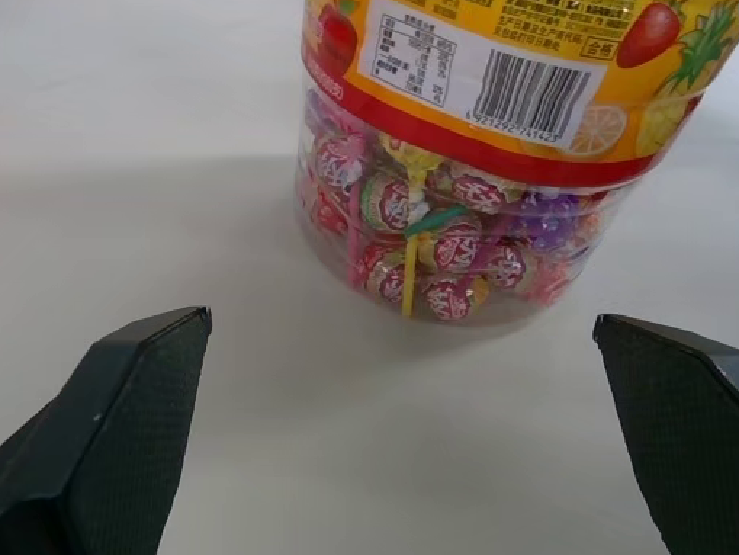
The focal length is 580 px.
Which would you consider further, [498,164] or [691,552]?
[498,164]

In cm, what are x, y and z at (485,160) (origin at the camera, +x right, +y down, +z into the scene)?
(3.0, -3.0, 15.0)

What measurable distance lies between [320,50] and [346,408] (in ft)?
0.350

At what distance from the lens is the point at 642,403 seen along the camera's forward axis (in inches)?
3.42

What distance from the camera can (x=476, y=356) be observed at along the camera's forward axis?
0.661 feet

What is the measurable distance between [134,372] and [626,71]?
12.1 cm

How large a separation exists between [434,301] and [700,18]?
103mm

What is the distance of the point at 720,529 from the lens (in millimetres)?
67

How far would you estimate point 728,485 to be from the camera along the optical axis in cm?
6.6

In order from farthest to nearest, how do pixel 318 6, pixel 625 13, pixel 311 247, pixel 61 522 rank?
pixel 311 247
pixel 318 6
pixel 625 13
pixel 61 522

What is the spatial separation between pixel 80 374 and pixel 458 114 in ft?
0.356

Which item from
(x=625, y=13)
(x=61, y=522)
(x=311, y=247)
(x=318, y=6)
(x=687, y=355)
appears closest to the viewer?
(x=61, y=522)

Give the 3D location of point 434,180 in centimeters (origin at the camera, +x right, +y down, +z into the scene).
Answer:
(1.8, -2.7, 16.2)

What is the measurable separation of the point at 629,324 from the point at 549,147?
0.063 metres

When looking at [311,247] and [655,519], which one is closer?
[655,519]

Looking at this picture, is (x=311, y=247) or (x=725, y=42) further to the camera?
(x=311, y=247)

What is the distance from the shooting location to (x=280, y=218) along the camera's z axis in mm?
230

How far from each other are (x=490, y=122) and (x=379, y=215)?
0.051 meters

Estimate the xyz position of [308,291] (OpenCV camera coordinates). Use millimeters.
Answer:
(-23, 5, 210)

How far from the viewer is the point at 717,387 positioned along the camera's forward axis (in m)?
0.069

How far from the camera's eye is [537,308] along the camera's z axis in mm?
198

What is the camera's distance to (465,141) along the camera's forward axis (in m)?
0.148

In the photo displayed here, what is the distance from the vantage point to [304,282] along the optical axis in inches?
8.33
